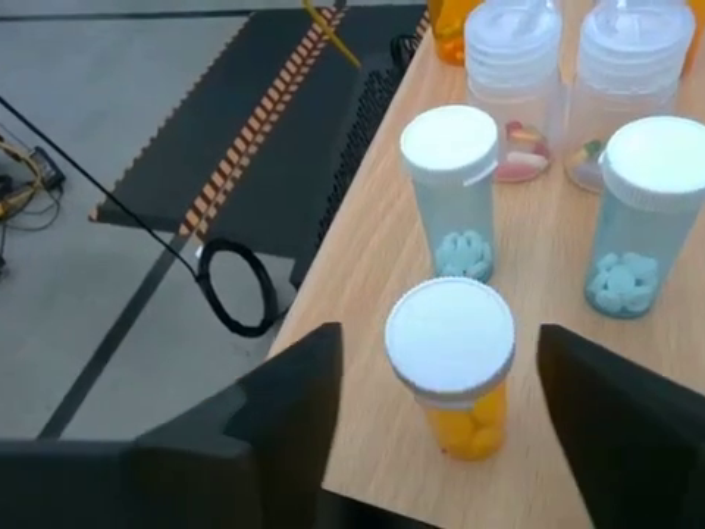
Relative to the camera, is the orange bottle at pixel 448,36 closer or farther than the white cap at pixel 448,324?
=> farther
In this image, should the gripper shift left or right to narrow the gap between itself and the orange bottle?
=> right
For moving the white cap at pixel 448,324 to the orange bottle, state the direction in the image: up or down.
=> up
